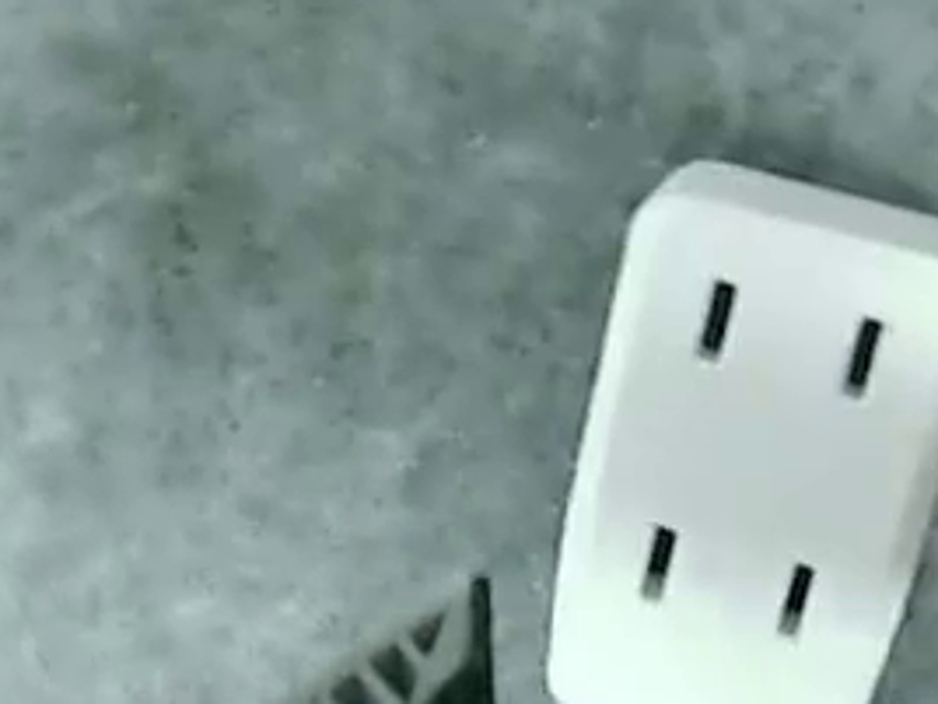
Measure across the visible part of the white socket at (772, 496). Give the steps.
Actual size ≈ 3.1 cm
Edge pixels: (579, 447), (925, 535)
Size in the image = √((925 - 579)² + (535 - 447)²) = 357 px
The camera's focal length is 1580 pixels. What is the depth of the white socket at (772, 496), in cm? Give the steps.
Depth = focal length × actual size / size in the image = 1580 × 3.1 / 357 = 13.7 cm
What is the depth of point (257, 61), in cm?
15.5
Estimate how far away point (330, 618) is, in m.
0.166
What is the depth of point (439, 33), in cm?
15.1
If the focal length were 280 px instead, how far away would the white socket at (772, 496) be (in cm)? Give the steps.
Depth = focal length × actual size / size in the image = 280 × 3.1 / 357 = 2.4 cm
